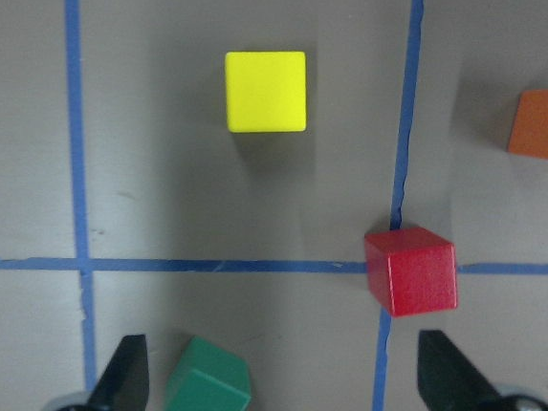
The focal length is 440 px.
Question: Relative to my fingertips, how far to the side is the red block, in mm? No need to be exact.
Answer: For the fingers to line up with the red block, the hand should shift 111 mm right.

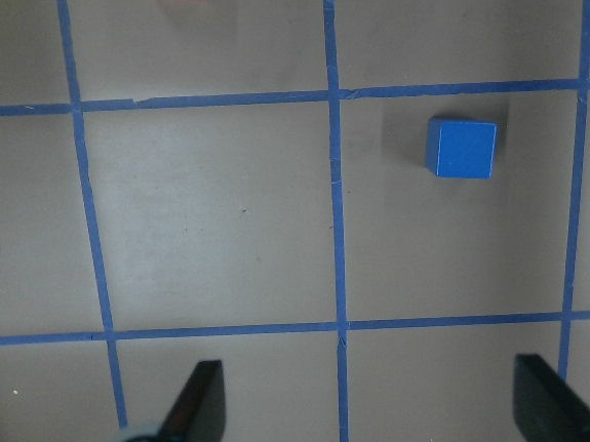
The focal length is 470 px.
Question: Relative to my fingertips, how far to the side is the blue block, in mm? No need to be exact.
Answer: For the fingers to line up with the blue block, the hand should shift 99 mm right.

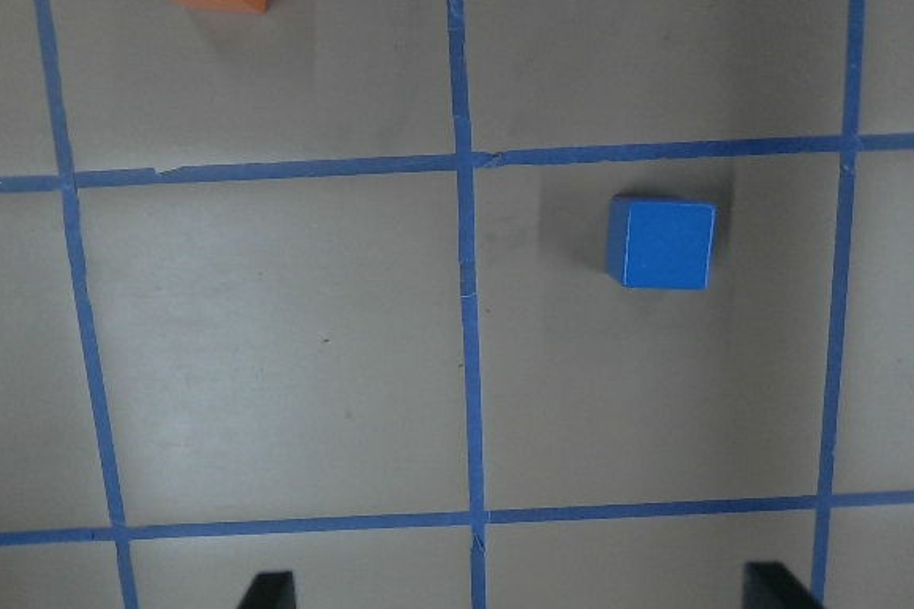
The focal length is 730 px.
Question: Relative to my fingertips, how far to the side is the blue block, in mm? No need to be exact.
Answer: For the fingers to line up with the blue block, the hand should shift 99 mm right.

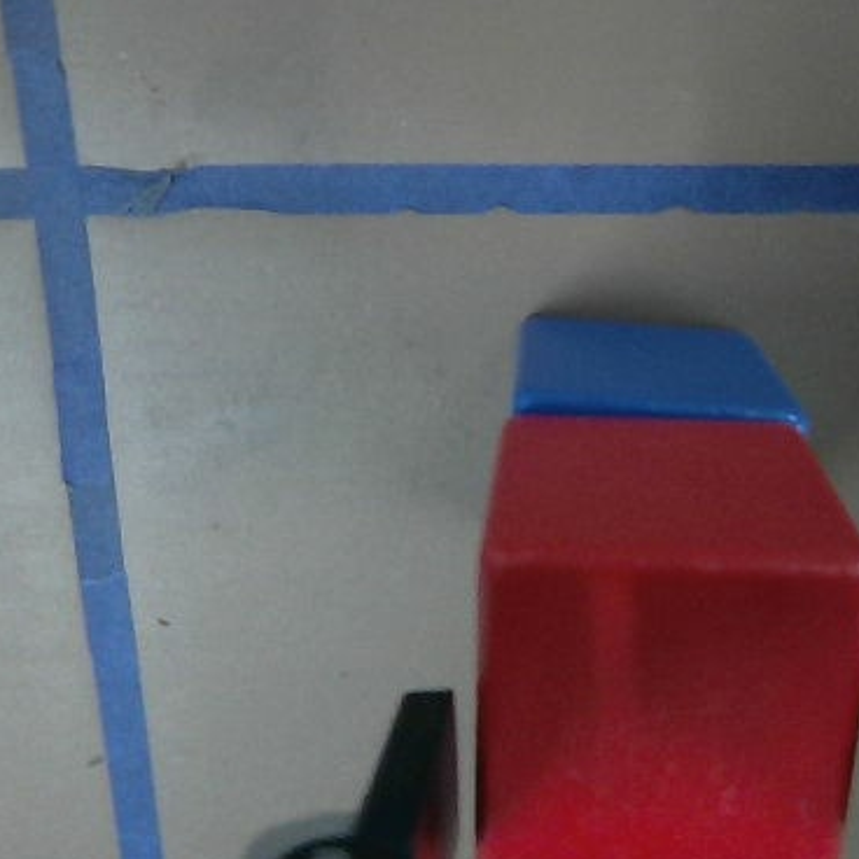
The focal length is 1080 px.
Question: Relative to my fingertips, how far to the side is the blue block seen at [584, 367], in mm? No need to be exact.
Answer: For the fingers to line up with the blue block seen at [584, 367], the hand should shift 12 mm left.

